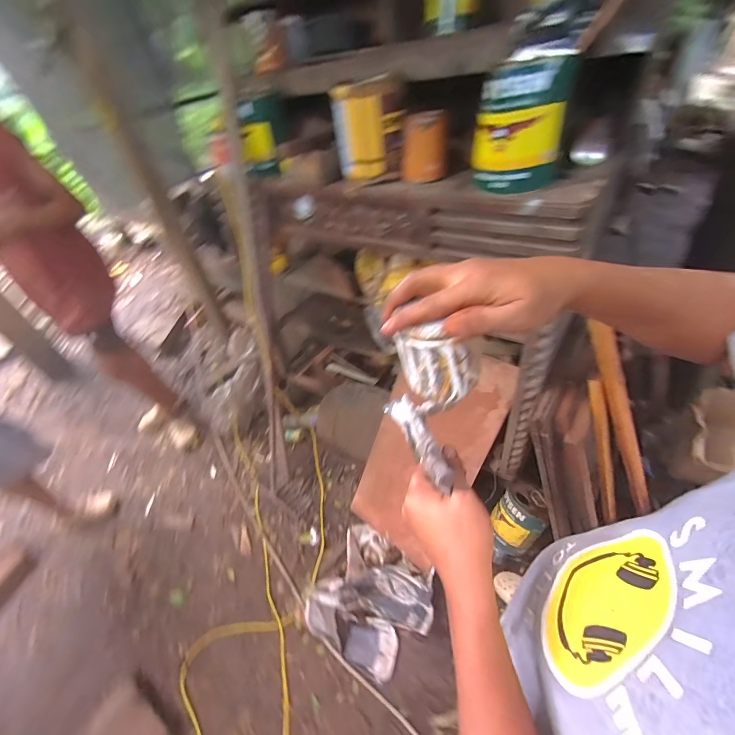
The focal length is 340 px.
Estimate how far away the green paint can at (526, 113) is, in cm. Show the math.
Edge pixels: (536, 49), (504, 193)
Real size ≈ 28.1 cm
Size in the image = √((536 − 504)² + (193 − 49)²) = 148 px
Distance from the camera = focal length × real size ÷ size in the image = 340 × 28.1 ÷ 148 = 64.6 cm
